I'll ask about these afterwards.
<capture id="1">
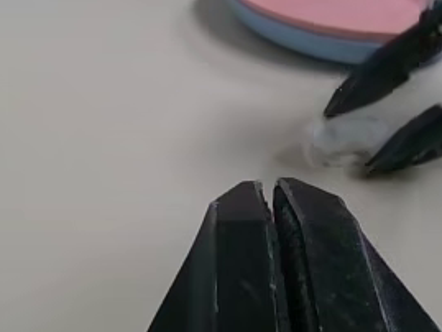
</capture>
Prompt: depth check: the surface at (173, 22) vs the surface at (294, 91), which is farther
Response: The surface at (173, 22)

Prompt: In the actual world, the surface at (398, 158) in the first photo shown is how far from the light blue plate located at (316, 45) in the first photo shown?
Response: 0.128 metres

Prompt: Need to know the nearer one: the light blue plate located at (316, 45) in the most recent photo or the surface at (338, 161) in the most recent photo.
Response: The surface at (338, 161) in the most recent photo

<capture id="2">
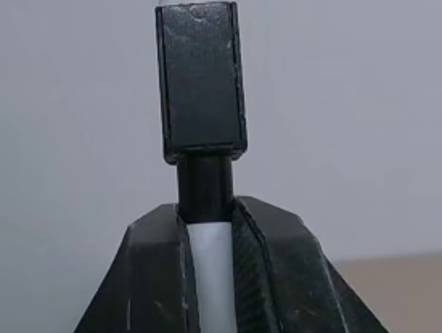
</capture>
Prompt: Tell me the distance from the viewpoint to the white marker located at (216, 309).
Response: 0.093 metres

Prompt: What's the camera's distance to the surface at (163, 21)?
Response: 0.099 metres

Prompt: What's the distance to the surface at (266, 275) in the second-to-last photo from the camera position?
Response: 0.070 metres

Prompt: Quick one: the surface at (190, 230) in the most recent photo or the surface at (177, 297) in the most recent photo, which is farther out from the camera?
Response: The surface at (190, 230) in the most recent photo

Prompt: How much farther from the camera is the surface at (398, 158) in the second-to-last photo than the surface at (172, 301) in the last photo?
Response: 0.255 metres

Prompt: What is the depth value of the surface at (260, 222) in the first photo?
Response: 0.078 metres

